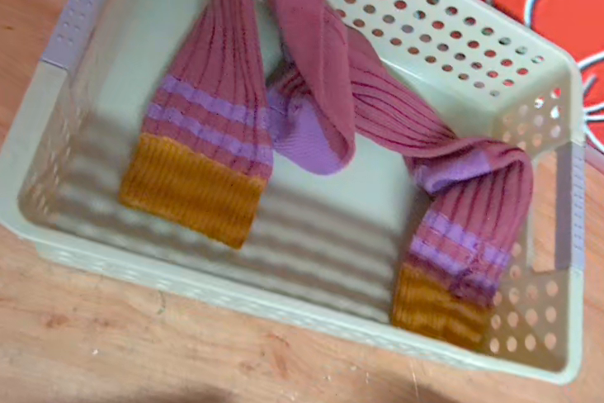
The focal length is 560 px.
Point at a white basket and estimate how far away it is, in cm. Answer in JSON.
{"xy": [313, 267], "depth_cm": 33.7}
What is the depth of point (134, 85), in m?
0.315
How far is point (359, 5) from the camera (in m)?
0.365
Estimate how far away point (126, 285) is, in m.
0.287
